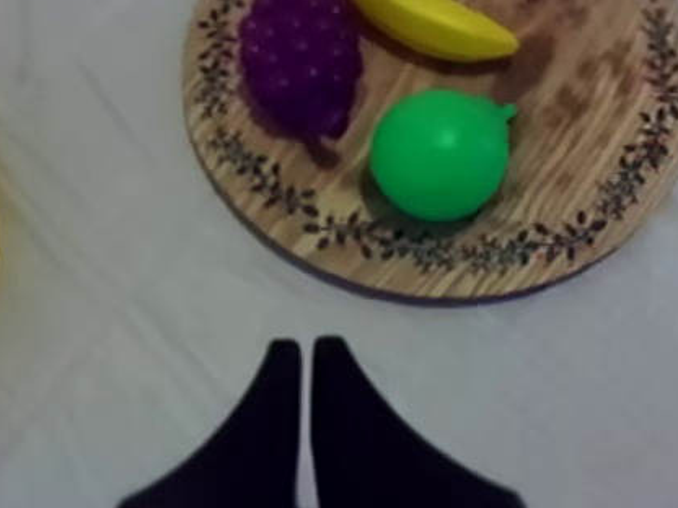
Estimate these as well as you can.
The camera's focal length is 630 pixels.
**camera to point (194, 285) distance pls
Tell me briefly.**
Point (194, 285) sits about 358 millimetres away.

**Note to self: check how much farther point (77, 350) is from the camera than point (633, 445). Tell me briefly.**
Depth difference is 54 millimetres.

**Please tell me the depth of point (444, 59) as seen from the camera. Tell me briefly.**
It's 368 millimetres away.

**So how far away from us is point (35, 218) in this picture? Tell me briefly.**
384 millimetres.

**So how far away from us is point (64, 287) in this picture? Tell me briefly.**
About 367 millimetres from the camera.

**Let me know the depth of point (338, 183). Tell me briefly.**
It's 358 millimetres away.

